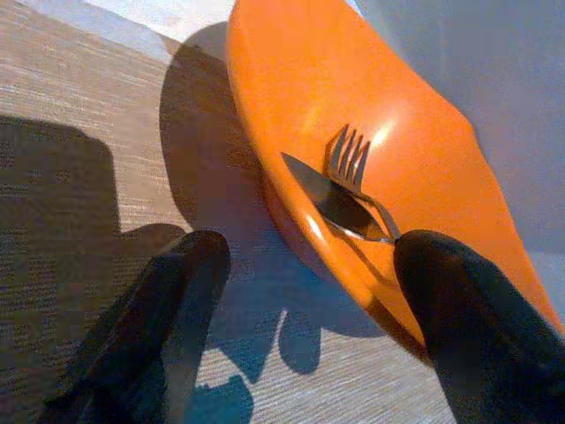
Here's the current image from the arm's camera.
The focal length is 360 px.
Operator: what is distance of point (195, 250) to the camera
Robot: It's roughly 0.088 m from the lens.
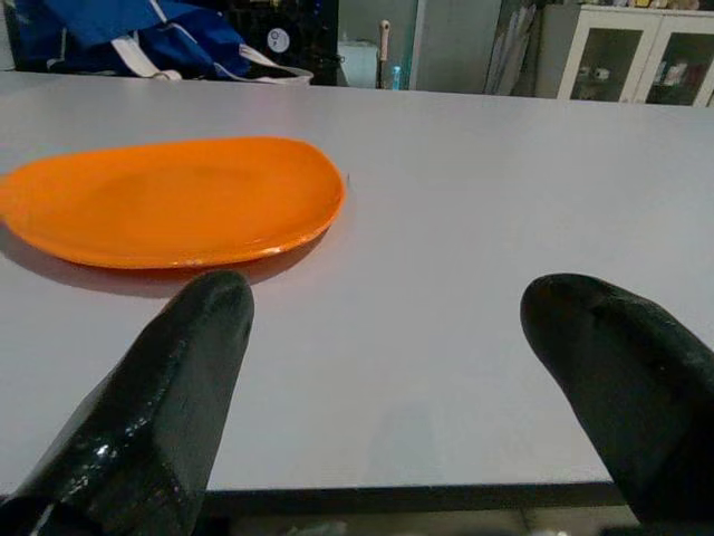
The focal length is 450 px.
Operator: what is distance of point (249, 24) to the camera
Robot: It's roughly 1.017 m from the lens.
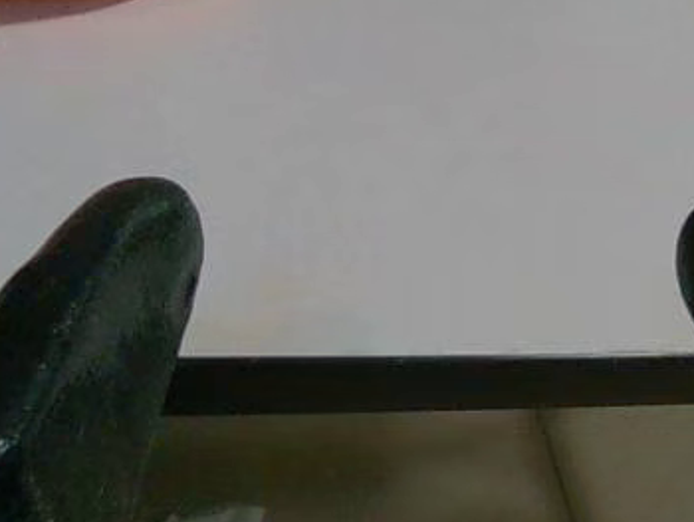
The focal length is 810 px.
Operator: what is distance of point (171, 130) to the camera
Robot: It's roughly 0.199 m from the lens.
